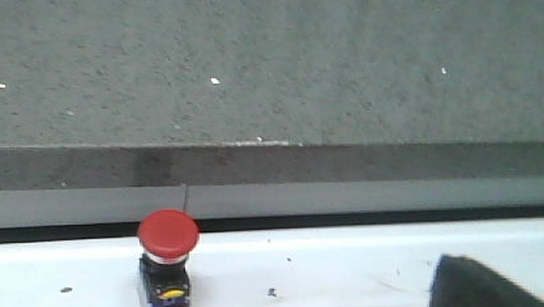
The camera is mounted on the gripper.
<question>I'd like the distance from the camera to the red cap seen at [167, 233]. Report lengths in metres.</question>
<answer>0.40 metres.</answer>
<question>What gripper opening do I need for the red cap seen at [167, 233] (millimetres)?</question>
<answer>38 millimetres.</answer>
